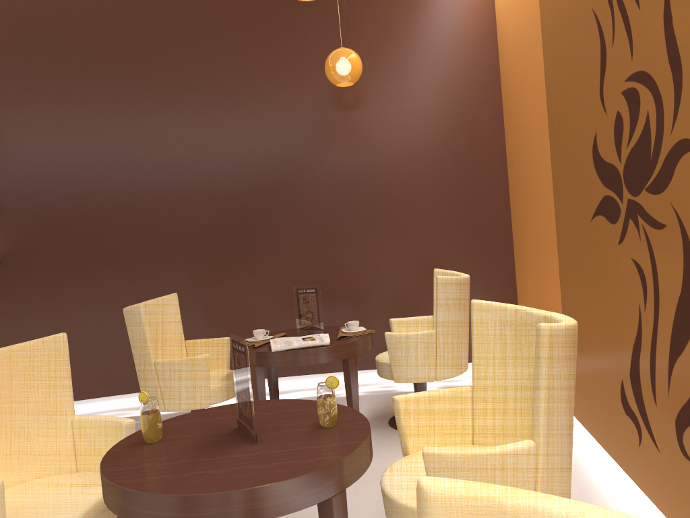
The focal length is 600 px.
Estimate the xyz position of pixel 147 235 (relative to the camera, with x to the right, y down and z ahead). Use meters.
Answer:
(-1.73, -0.20, 5.24)

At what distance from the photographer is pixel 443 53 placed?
5.19m

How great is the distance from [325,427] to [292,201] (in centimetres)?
350

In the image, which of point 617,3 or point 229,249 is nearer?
point 617,3

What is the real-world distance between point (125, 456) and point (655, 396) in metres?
1.98

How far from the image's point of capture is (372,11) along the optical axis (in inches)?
205

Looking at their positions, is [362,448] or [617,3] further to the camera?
[617,3]

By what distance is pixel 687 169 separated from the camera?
6.36 ft

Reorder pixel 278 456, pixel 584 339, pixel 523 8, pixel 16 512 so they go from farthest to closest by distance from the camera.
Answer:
1. pixel 523 8
2. pixel 584 339
3. pixel 16 512
4. pixel 278 456

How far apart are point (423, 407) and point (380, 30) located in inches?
152

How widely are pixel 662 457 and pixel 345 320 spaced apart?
3.25 metres

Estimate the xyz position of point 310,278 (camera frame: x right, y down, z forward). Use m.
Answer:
(-0.30, 0.17, 5.34)

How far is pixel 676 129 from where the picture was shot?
200 cm

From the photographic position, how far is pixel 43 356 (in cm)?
243

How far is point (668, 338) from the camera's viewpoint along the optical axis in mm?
2192

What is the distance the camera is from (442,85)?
520 centimetres

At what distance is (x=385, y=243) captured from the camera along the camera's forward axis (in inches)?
209

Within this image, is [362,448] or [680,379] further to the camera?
[680,379]

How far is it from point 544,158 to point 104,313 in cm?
380

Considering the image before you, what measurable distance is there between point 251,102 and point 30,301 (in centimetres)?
253

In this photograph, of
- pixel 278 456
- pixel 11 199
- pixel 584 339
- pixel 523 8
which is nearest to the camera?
pixel 278 456

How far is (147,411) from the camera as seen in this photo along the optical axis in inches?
78.2

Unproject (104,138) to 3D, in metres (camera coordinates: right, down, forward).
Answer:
(-2.08, -1.04, 5.16)
